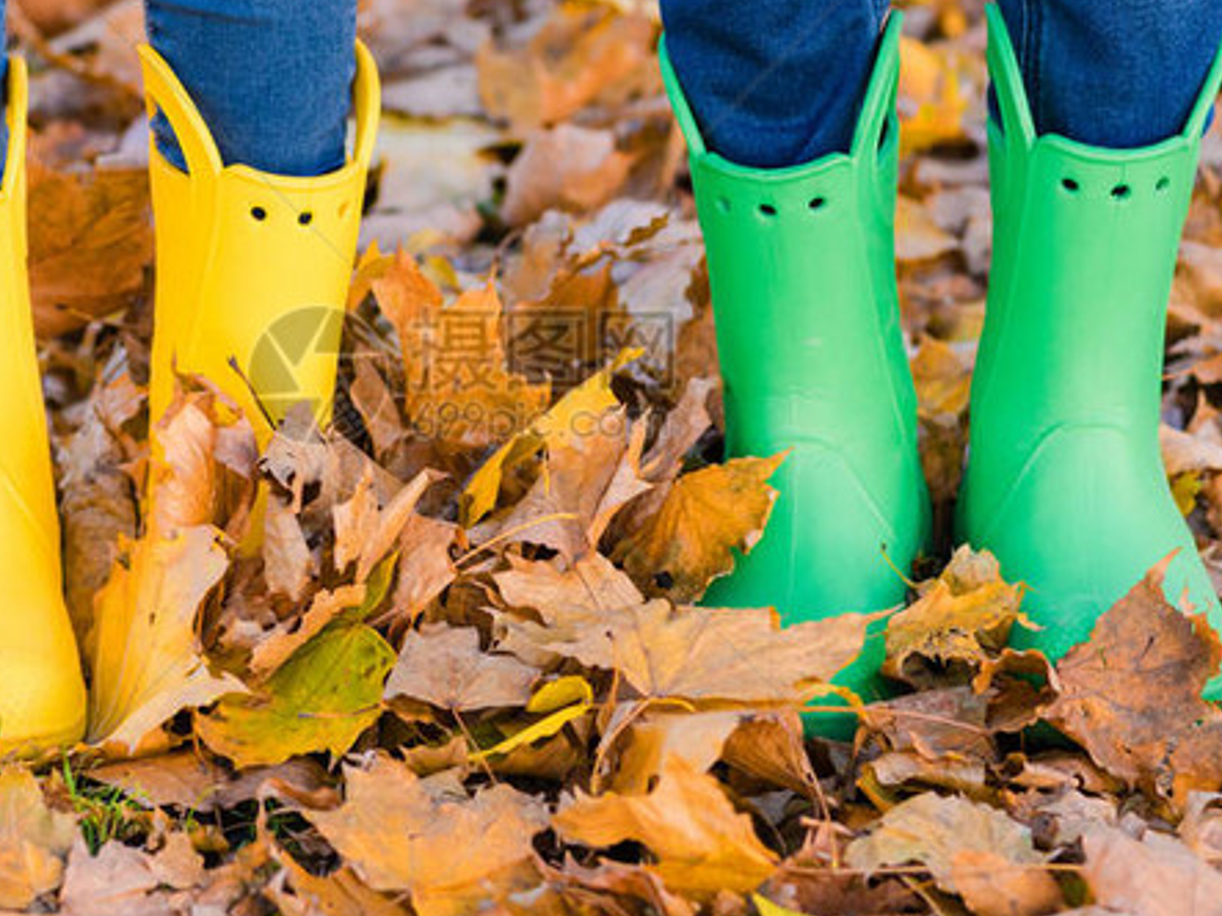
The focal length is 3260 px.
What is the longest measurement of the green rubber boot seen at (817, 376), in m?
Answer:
0.26 m.
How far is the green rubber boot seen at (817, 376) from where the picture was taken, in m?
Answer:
1.20 m.
